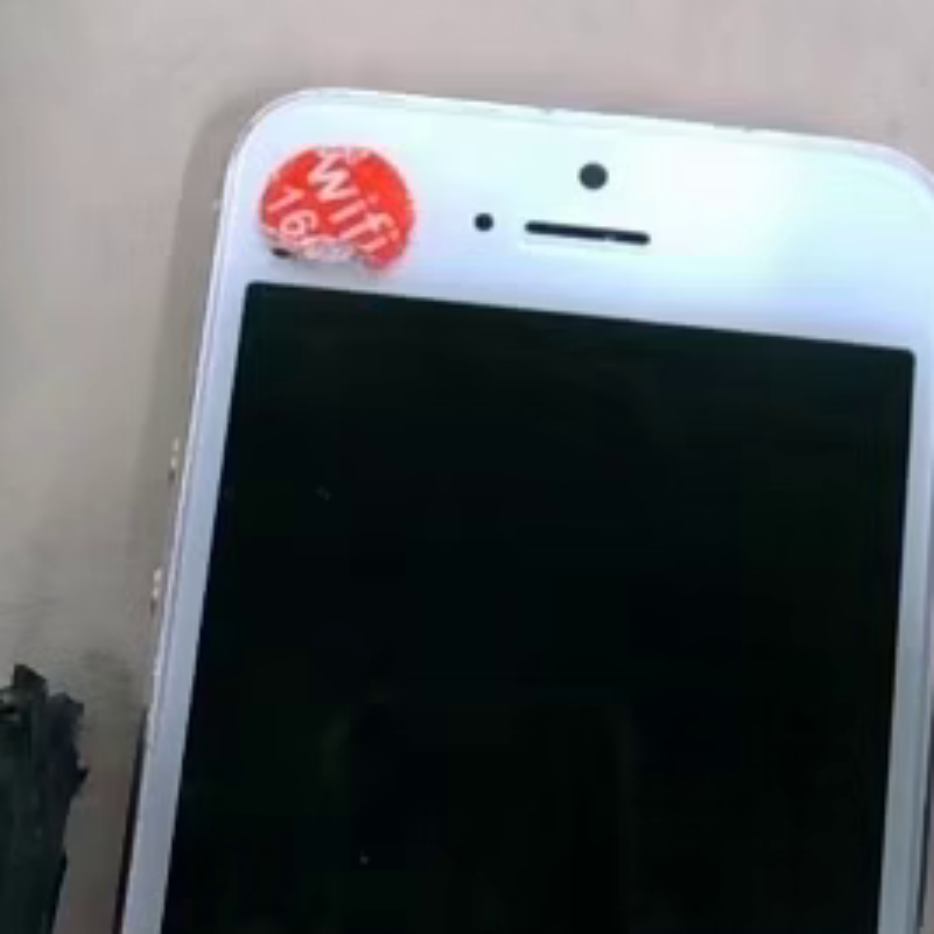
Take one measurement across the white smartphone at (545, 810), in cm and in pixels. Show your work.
Actual span ≈ 5.6 cm
Edge pixels: (141, 784), (926, 835)
Span in the image = √((926 - 141)² + (835 - 784)²) = 787 px
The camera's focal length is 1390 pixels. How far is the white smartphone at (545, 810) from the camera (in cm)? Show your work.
Depth = focal length × actual span / span in the image = 1390 × 5.6 / 787 = 9.9 cm
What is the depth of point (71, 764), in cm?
10.3
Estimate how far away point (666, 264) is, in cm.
10.4
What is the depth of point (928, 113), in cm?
11.0
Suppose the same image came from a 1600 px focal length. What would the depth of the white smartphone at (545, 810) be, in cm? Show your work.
Depth = focal length × actual span / span in the image = 1600 × 5.6 / 787 = 11.4 cm
